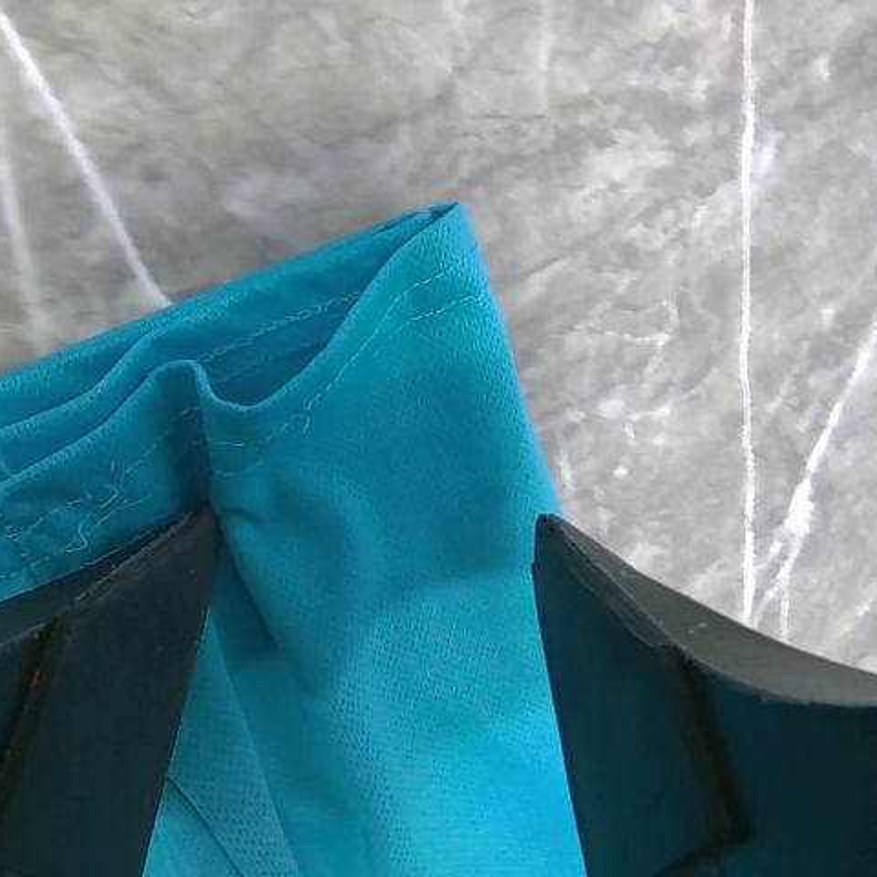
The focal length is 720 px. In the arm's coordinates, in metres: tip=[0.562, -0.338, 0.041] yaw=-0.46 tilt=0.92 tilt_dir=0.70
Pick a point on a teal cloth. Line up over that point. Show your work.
Teal cloth: pixel (331, 397)
Going straight down, the gripper lands at: (358, 523)
Gap right in the picture ≈ -0.007 m
Gap up in the picture ≈ 0.027 m
Picture right, in the arm's axes = (cos(yaw), sin(yaw)) = (cos(-0.46), sin(-0.46)) = (0.896, -0.444)
Picture up, in the arm's axes = (-sin(yaw), cos(yaw)) = (0.444, 0.896)
Move = gap right · picture right + gap up · picture up = -0.007 · (0.896, -0.444) + 0.027 · (0.444, 0.896) = (0.006, 0.027) m
New position = tip + move = (0.562, -0.338) + (0.006, 0.027) = (0.568, -0.311) m
Length of the move = √(0.006² + 0.027²) = 0.028 m
Lined up before the move (within 0.02 m)? 0.028 ≥ 0.02, so no
